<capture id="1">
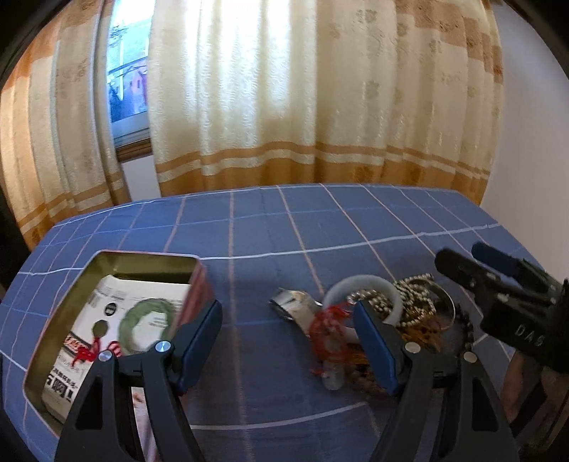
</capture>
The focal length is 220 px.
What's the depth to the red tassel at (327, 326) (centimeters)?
15.6 centimetres
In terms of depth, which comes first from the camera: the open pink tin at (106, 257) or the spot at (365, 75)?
the open pink tin at (106, 257)
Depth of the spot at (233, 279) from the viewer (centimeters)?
22.7 centimetres
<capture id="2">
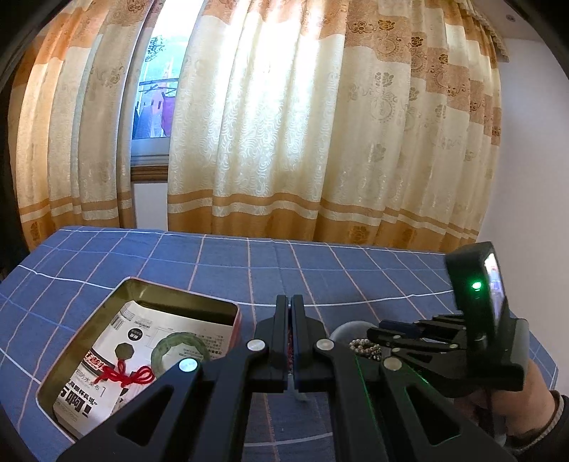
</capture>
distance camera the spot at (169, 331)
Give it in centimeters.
21.1 centimetres
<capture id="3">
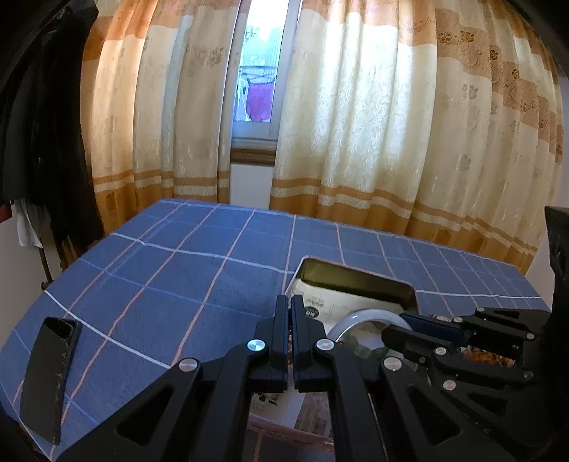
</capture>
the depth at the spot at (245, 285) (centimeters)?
27.2 centimetres
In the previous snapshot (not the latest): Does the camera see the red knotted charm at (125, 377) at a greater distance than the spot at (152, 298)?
nope
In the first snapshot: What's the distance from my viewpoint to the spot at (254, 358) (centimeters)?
15.8 centimetres
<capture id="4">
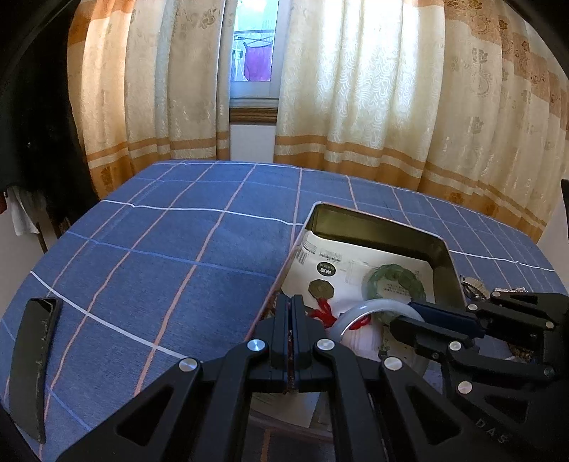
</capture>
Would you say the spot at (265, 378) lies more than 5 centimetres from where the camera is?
yep
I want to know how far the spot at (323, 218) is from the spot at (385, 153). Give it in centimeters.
66.6 centimetres
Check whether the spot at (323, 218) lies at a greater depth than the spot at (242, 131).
nope
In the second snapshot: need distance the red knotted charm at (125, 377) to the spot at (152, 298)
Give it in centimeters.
10.9 centimetres
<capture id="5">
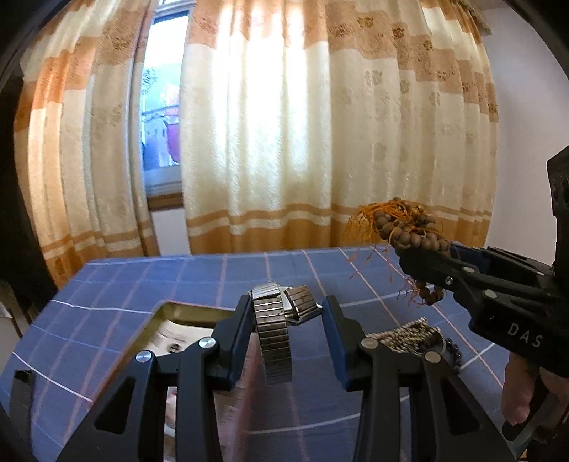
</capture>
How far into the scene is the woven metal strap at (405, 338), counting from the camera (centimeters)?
24.3 centimetres
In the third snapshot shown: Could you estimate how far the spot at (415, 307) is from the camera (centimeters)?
21.2 centimetres
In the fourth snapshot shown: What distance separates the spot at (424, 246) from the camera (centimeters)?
20.5 centimetres
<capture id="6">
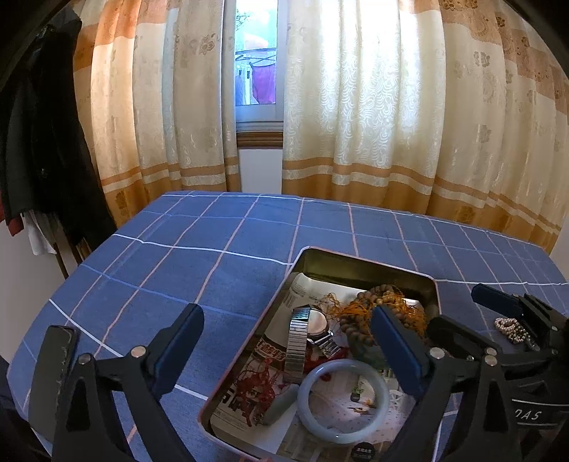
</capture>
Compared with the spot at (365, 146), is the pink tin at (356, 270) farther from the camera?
nope
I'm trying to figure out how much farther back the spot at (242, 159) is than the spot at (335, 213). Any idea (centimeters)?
41.1 centimetres
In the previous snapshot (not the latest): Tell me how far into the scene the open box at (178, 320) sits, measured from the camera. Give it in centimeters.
28.5 centimetres
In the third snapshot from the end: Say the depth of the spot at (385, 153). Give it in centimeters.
71.6 centimetres
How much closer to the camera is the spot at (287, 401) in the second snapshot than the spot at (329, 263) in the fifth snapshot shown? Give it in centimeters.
29.2 centimetres
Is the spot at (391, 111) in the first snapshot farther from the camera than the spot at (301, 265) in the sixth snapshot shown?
yep
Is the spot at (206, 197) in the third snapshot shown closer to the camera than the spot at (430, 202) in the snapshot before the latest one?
yep
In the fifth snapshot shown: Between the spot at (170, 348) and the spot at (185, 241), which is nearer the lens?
the spot at (170, 348)
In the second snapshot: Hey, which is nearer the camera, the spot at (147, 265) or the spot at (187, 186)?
the spot at (147, 265)
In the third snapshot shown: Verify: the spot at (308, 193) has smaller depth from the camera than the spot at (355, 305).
nope
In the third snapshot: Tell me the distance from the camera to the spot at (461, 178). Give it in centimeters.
66.1 centimetres
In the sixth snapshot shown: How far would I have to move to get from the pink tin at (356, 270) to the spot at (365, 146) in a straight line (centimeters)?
55.9 centimetres
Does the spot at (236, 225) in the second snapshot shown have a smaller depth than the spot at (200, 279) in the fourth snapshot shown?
nope
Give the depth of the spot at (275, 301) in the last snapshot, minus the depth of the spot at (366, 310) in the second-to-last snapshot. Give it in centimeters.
-14.2 centimetres
